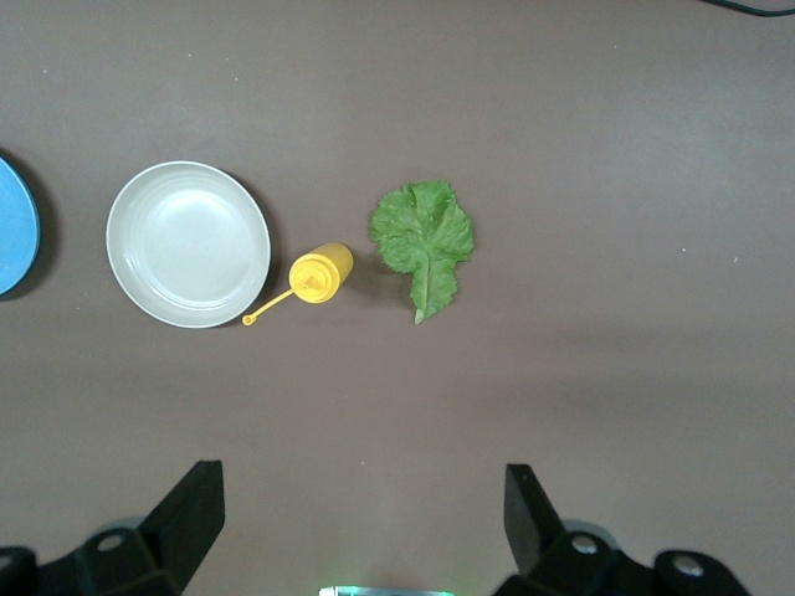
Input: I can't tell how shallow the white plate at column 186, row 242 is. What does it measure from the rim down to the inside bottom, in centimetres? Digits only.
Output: 1.8
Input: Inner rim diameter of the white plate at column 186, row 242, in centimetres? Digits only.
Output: 18.4
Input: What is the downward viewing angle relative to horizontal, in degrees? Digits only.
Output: 78
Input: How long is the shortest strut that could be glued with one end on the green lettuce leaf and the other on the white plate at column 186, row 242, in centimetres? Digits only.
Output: 12.0
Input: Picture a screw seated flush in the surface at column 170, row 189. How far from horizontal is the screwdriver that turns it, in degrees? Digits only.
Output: 72
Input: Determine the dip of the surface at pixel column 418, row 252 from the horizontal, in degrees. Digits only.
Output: 10
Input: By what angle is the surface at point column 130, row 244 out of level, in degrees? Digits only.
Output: 24
